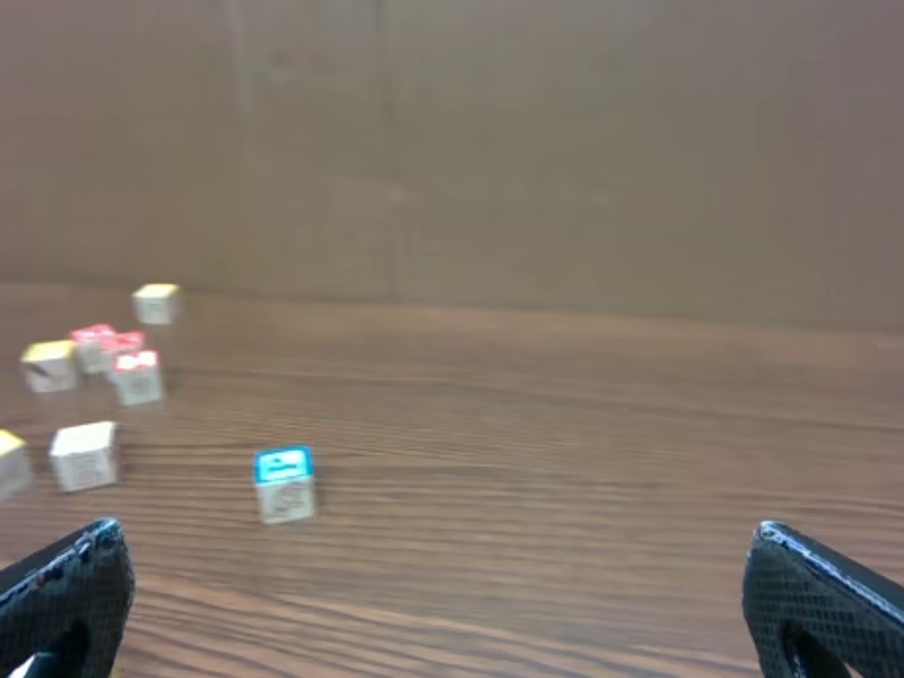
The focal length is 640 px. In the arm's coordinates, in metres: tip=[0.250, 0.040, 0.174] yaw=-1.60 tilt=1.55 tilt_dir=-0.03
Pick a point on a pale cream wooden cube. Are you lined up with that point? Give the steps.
Pale cream wooden cube: at (83, 455)
Going straight down, the gripper lands: below the image
Offset right in the image ≈ -0.221 m
Offset up in the image ≈ 0.242 m
Image right, in the arm's axes = (cos(yaw), sin(yaw)) = (cos(-1.60), sin(-1.60)) = (-0.029, -1.000)
Image up, in the arm's axes = (-sin(yaw), cos(yaw)) = (1.000, -0.029)
Move = offset right · image right + offset up · image up = -0.221 · (-0.029, -1.000) + 0.242 · (1.000, -0.029) = (0.248, 0.214) m
Target = tip + move = (0.250, 0.040) + (0.248, 0.214) = (0.498, 0.254) m
Length of the move = √(0.248² + 0.214²) = 0.328 m
Lined up (within 0.02 m)? 0.328 ≥ 0.02, so no
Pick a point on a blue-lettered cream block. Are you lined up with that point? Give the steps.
Blue-lettered cream block: at (285, 463)
Going straight down, the gripper lands: below the image
Offset right in the image ≈ -0.092 m
Offset up in the image ≈ 0.227 m
Image right, in the arm's axes = (cos(yaw), sin(yaw)) = (cos(-1.60), sin(-1.60)) = (-0.029, -1.000)
Image up, in the arm's axes = (-sin(yaw), cos(yaw)) = (1.000, -0.029)
Move = offset right · image right + offset up · image up = -0.092 · (-0.029, -1.000) + 0.227 · (1.000, -0.029) = (0.230, 0.085) m
Target = tip + move = (0.250, 0.040) + (0.230, 0.085) = (0.480, 0.125) m
Length of the move = √(0.230² + 0.085²) = 0.245 m
Lined up (within 0.02 m)? 0.245 ≥ 0.02, so no
